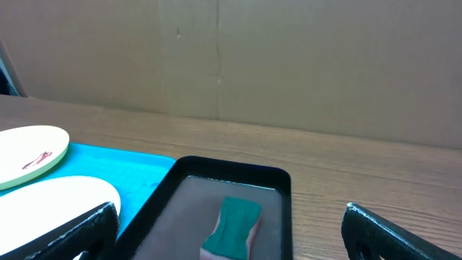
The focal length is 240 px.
[request] Which side of centre, right or left, is the only one the part of the turquoise tray at (133, 170) is present in?
[reply] Left.
[request] With pixel columns counted from the left edge, is the turquoise tray at (133, 170)'s column minus the centre column negative or positive?
[reply] Negative.
